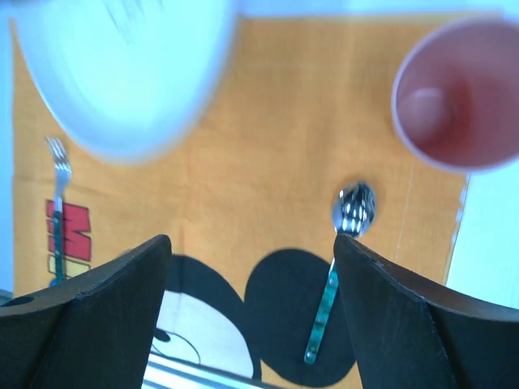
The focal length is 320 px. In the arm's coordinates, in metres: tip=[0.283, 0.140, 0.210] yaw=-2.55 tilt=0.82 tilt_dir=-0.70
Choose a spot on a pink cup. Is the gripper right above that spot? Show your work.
Pink cup: at (455, 99)
Spot straight below the gripper: (305, 200)
Error right in the picture ~ 0.135 m
Error up in the picture ~ 0.099 m
Picture right, in the arm's axes = (cos(yaw), sin(yaw)) = (cos(-2.55), sin(-2.55)) = (-0.830, -0.558)
Picture up, in the arm's axes = (-sin(yaw), cos(yaw)) = (0.558, -0.830)
Move = error right * picture right + error up * picture up = 0.135 * (-0.830, -0.558) + 0.099 * (0.558, -0.830) = (-0.057, -0.158) m
Target = tip + move = (0.283, 0.140) + (-0.057, -0.158) = (0.226, -0.018) m
Length of the move = sqrt((-0.057)**2 + (-0.158)**2) = 0.168 m
Lined up (within 0.02 m)? 0.168 >= 0.02, so no
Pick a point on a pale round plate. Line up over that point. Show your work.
Pale round plate: at (125, 72)
Spot straight below the gripper: (305, 200)
Error right in the picture ~ -0.107 m
Error up in the picture ~ 0.099 m
Picture right, in the arm's axes = (cos(yaw), sin(yaw)) = (cos(-2.55), sin(-2.55)) = (-0.830, -0.558)
Picture up, in the arm's axes = (-sin(yaw), cos(yaw)) = (0.558, -0.830)
Move = error right * picture right + error up * picture up = -0.107 * (-0.830, -0.558) + 0.099 * (0.558, -0.830) = (0.144, -0.022) m
Target = tip + move = (0.283, 0.140) + (0.144, -0.022) = (0.427, 0.118) m
Length of the move = sqrt(0.144**2 + (-0.022)**2) = 0.146 m
Lined up to begin with (within 0.02 m)? 0.146 >= 0.02, so no
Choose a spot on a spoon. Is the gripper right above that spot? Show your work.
Spoon: at (353, 210)
Spot straight below the gripper: (305, 200)
Error right in the picture ~ 0.049 m
Error up in the picture ~ -0.005 m
Picture right, in the arm's axes = (cos(yaw), sin(yaw)) = (cos(-2.55), sin(-2.55)) = (-0.830, -0.558)
Picture up, in the arm's axes = (-sin(yaw), cos(yaw)) = (0.558, -0.830)
Move = error right * picture right + error up * picture up = 0.049 * (-0.830, -0.558) + (-0.005) * (0.558, -0.830) = (-0.043, -0.023) m
Target = tip + move = (0.283, 0.140) + (-0.043, -0.023) = (0.240, 0.117) m
Length of the move = sqrt((-0.043)**2 + (-0.023)**2) = 0.049 m
Lined up (within 0.02 m)? 0.049 >= 0.02, so no
